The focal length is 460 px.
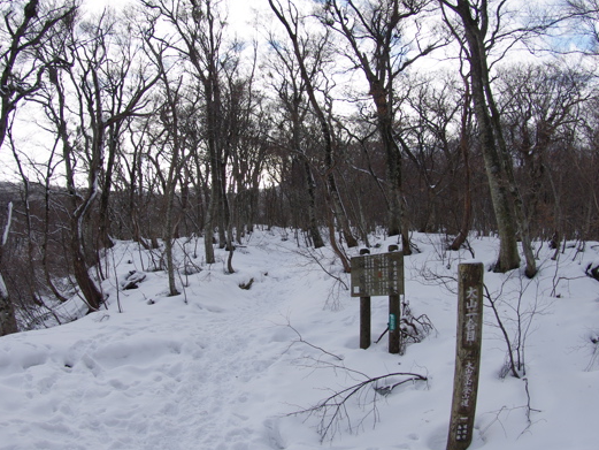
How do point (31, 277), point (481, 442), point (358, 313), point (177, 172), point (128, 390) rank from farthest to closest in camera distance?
point (31, 277), point (177, 172), point (358, 313), point (128, 390), point (481, 442)

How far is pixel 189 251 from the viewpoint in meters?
16.1

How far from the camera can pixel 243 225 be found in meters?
27.7

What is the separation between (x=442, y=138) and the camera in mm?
17930

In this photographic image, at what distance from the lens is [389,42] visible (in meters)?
14.8

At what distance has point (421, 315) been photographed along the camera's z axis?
632 centimetres

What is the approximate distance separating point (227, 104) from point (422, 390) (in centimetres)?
1489

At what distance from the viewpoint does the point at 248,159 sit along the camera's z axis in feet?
82.8

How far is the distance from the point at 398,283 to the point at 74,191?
471 inches

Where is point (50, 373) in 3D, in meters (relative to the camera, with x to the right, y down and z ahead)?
(-2.81, 1.66, 5.06)

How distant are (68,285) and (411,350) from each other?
13.7 meters

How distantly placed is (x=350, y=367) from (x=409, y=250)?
20.9 feet

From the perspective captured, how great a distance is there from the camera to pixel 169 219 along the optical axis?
9.65 meters

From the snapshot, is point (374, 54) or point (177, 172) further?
point (374, 54)

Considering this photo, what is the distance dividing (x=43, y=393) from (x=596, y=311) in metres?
6.63

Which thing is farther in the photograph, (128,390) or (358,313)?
(358,313)

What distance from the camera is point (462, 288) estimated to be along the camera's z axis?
348 cm

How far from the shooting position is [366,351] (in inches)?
242

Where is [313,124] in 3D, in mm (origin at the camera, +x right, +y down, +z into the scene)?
(616, -4611, 20804)

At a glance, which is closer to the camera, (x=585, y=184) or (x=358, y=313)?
(x=358, y=313)

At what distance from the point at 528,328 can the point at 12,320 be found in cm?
915

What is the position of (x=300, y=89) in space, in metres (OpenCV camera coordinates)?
(0.03, -5.78, 19.19)

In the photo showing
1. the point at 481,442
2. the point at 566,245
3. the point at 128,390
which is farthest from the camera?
the point at 566,245
